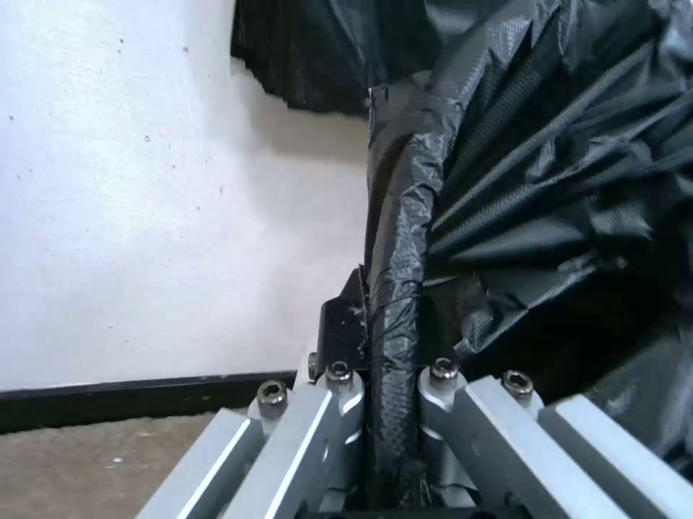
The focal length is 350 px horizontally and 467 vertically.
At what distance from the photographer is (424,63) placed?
338 mm

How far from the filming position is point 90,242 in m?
0.39

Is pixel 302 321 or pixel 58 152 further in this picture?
pixel 302 321

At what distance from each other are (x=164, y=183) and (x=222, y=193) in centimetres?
6.2

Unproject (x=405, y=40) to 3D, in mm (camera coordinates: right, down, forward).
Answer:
(55, -156, 327)

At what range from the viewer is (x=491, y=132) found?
143 millimetres

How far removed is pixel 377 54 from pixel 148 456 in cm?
49.6

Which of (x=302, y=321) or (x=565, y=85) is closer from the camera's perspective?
(x=565, y=85)

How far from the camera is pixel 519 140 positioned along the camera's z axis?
0.15m

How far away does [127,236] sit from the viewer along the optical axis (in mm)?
401

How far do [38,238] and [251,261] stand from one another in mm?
226

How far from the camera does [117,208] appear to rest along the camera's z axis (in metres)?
0.38

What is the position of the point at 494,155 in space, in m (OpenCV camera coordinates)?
(0.063, -0.034, 0.148)

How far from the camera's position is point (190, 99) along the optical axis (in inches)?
14.17

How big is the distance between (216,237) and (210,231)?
10 millimetres

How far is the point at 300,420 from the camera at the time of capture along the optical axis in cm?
8.4

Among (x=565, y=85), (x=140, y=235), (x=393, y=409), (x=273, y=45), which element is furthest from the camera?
(x=140, y=235)

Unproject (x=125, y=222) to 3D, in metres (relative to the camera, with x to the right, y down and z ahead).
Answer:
(-0.248, -0.035, 0.394)

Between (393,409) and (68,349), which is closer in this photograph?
(393,409)

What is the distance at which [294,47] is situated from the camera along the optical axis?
0.31 meters

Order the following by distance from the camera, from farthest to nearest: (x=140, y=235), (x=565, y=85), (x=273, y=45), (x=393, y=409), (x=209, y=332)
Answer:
(x=209, y=332)
(x=140, y=235)
(x=273, y=45)
(x=565, y=85)
(x=393, y=409)

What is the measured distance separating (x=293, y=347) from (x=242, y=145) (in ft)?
0.86

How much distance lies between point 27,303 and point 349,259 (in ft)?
1.29
